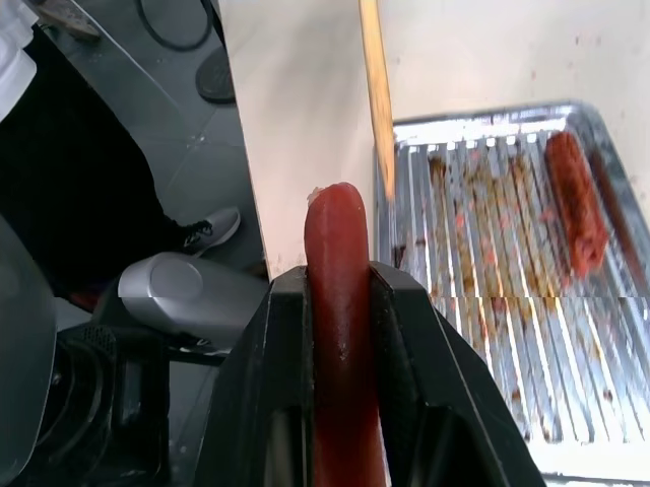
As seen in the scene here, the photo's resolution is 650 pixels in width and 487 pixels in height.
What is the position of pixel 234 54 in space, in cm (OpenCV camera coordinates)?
(-8.0, -18.1, 38.0)

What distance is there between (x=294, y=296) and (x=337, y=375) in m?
0.019

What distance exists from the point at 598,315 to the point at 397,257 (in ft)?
0.346

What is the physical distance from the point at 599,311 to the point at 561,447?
7.0cm

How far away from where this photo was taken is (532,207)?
233 millimetres

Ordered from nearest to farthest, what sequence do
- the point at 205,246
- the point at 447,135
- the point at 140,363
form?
the point at 447,135 < the point at 140,363 < the point at 205,246

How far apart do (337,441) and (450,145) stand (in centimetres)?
23.2

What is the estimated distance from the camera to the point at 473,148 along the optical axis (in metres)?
0.262

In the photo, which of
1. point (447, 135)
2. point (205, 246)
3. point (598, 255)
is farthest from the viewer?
point (205, 246)

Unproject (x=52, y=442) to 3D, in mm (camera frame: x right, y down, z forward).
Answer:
(-181, 136, 271)

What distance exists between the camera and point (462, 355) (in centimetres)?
6.4

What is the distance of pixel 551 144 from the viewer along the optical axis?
24.0cm

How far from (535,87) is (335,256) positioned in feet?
0.893

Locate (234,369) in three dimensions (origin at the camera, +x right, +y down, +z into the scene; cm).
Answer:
(-1.3, 2.0, 6.3)

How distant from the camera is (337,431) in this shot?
0.080 meters

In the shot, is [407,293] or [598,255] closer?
[407,293]

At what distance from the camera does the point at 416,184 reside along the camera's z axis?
0.257 metres

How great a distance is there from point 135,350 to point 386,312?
1.068 feet

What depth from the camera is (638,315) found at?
0.647ft

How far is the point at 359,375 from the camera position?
81mm

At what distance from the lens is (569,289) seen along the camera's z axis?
0.685 ft

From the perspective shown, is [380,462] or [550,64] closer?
[380,462]

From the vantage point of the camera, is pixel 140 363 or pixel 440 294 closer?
pixel 440 294
